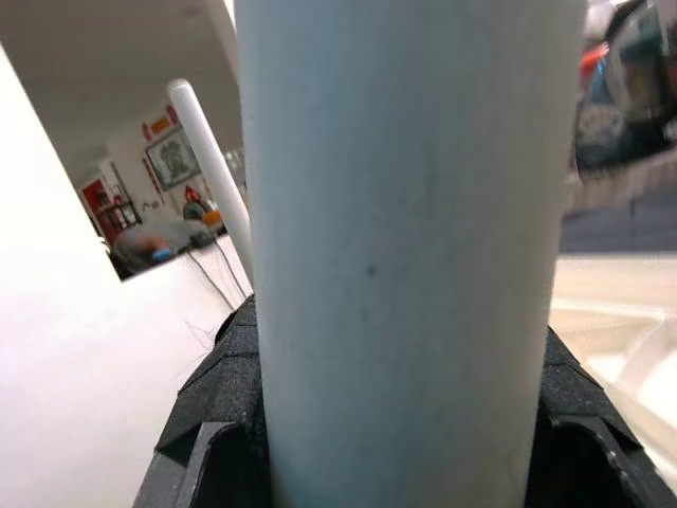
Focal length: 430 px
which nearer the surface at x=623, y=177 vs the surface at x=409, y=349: the surface at x=409, y=349
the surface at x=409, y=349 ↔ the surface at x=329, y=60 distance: 3.6 centimeters
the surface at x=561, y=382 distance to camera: 6.9 centimeters
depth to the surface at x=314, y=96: 5.0 centimeters
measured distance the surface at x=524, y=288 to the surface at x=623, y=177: 117.8 centimeters
